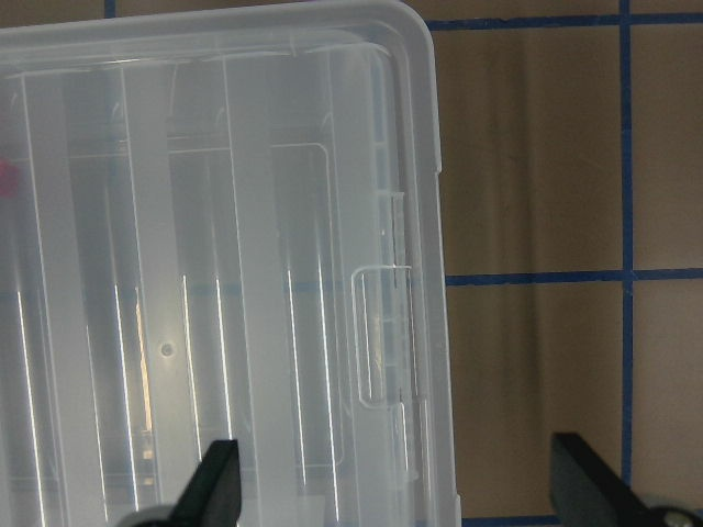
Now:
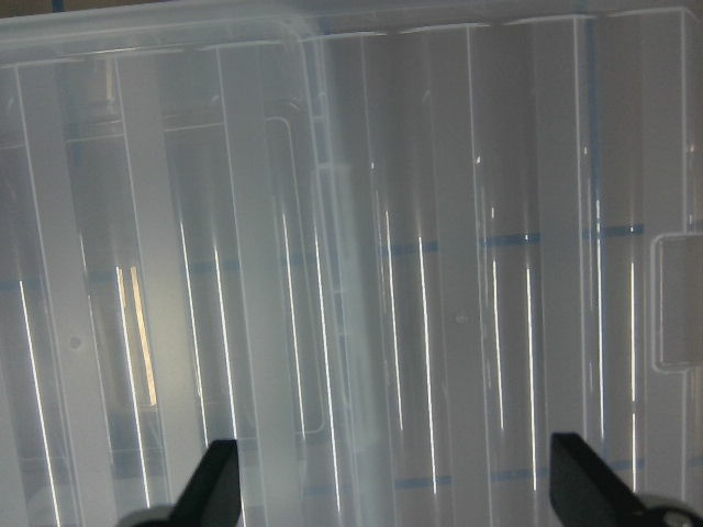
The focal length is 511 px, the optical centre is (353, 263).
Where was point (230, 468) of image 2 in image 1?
on the gripper
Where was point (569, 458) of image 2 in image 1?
on the gripper
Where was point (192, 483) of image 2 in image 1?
on the gripper
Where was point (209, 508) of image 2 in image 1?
on the gripper
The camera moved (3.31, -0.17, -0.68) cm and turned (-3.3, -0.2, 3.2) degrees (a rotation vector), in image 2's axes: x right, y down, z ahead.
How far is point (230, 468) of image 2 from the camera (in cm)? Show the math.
Same point in image 1: it moves with the camera, so can't triangulate
Estimated depth: about 13.6 cm
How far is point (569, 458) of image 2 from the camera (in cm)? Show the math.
Same point in image 1: it moves with the camera, so can't triangulate
Estimated depth: about 13.1 cm
